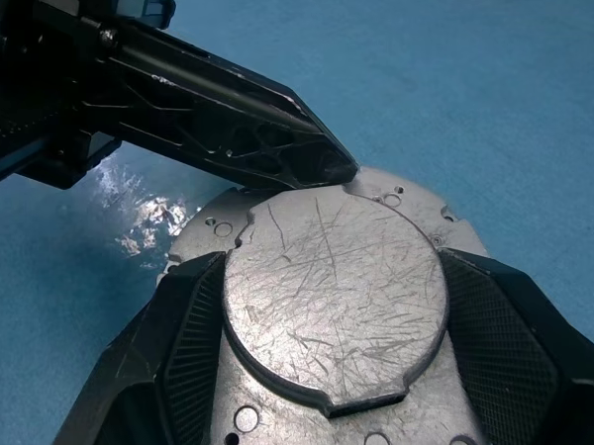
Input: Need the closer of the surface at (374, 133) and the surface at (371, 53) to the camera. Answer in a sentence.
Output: Between the surface at (374, 133) and the surface at (371, 53), the one more in the foreground is the surface at (374, 133).
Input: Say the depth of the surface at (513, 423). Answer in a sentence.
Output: Seen from the camera, the surface at (513, 423) lies at a depth of 0.067 m.
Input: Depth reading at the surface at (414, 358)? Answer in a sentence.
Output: The distance between the camera and the surface at (414, 358) comes out to 0.084 m.
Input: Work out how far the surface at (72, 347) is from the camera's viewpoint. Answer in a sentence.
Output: From the lens, the surface at (72, 347) is about 0.134 m away.
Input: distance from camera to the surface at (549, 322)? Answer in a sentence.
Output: Along the camera's viewing axis, the surface at (549, 322) is 0.068 m out.
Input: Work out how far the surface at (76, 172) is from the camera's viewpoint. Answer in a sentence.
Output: The estimated depth of the surface at (76, 172) from the camera is 0.107 m.
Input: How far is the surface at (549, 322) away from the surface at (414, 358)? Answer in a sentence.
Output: From the surface at (549, 322) to the surface at (414, 358) it is 0.027 m.
